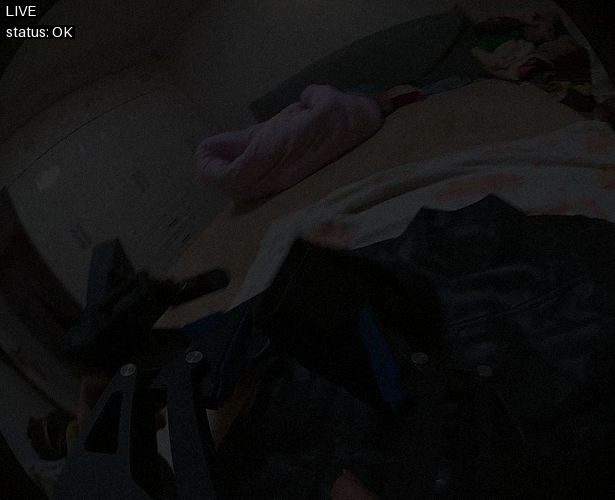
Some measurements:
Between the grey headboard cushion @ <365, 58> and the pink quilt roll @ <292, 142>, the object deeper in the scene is the grey headboard cushion.
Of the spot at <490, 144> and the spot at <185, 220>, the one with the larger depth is the spot at <185, 220>.
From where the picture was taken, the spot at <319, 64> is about 1479 millimetres away.
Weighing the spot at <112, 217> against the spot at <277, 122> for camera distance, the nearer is the spot at <277, 122>.
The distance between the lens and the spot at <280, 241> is 569 millimetres.
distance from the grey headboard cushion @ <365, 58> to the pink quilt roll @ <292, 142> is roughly 1244 millimetres
